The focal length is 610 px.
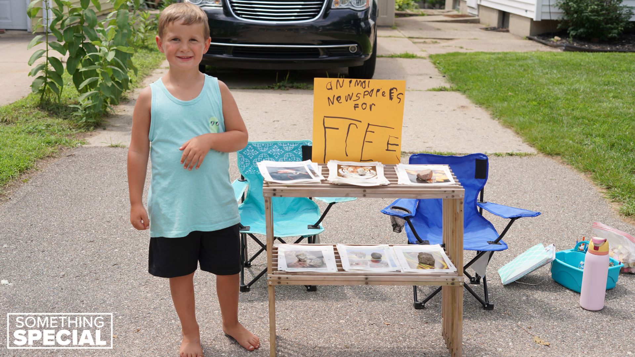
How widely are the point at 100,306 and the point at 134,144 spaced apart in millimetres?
1135

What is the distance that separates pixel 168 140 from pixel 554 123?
5.22 meters

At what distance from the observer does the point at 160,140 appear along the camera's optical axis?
103 inches

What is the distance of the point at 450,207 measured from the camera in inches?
120

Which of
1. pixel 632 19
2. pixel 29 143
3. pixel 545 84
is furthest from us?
pixel 632 19

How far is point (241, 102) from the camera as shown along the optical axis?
24.7ft

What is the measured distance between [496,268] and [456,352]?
111 cm

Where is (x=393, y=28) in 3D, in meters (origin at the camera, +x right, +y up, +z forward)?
(1.92, 3.81, 15.58)

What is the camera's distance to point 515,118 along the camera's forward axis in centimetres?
691

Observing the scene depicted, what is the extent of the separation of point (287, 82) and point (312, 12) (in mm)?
1163

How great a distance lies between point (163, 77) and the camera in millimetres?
2686

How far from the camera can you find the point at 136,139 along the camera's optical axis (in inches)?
103

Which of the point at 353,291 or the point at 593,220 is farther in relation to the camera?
the point at 593,220

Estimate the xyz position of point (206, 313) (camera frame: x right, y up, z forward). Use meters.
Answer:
(-0.59, -0.72, 3.25)

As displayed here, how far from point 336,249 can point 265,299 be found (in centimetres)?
56

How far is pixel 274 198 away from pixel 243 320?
97 cm

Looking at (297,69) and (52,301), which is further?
(297,69)

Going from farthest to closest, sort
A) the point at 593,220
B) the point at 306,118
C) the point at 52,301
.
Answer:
1. the point at 306,118
2. the point at 593,220
3. the point at 52,301

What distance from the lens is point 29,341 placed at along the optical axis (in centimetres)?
298

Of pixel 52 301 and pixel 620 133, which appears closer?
pixel 52 301

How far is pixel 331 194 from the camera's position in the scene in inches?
107

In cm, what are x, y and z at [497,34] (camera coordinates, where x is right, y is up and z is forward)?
(433, 346, 1473)

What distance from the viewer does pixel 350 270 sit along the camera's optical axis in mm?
2836
